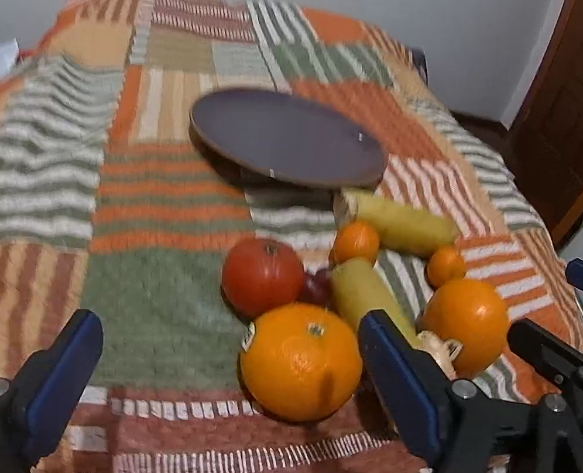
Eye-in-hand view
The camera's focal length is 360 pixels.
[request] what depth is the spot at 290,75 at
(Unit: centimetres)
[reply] 47.6 cm
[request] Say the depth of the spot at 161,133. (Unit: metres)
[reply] 0.305 m
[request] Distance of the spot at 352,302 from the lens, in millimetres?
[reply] 206 mm
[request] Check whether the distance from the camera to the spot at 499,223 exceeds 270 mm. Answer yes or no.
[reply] yes
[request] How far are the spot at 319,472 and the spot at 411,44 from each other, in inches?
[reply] 70.5 in
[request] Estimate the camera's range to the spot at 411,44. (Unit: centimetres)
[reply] 149.6 cm
